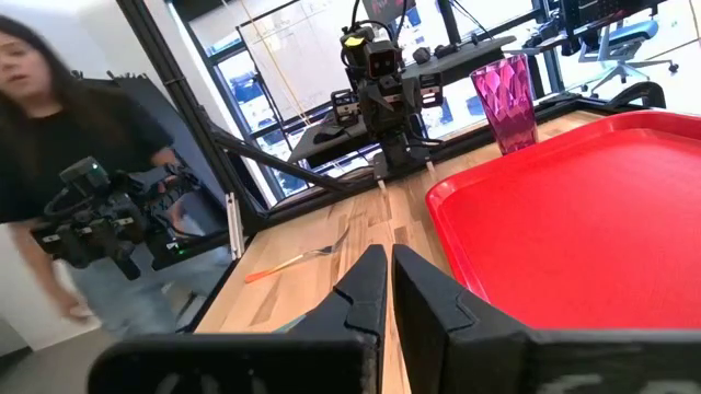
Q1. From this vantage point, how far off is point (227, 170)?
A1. 30.2 inches

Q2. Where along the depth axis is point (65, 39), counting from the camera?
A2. 97.6 inches

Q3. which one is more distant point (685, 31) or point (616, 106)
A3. Point (685, 31)

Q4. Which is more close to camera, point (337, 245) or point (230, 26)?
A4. Point (337, 245)

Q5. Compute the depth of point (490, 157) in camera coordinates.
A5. 26.4 inches

